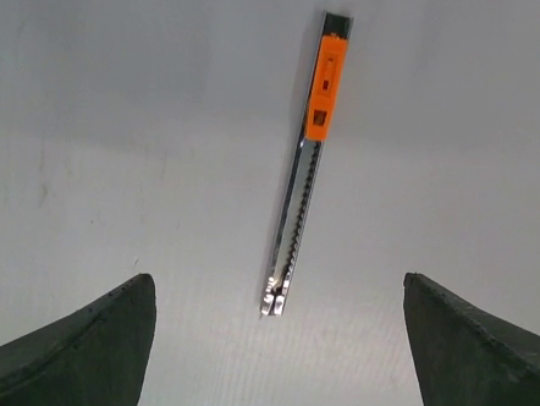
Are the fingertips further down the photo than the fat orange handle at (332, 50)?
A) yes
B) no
A)
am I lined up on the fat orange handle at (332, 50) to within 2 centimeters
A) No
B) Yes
A)
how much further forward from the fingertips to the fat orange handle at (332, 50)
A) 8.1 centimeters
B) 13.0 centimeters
A)
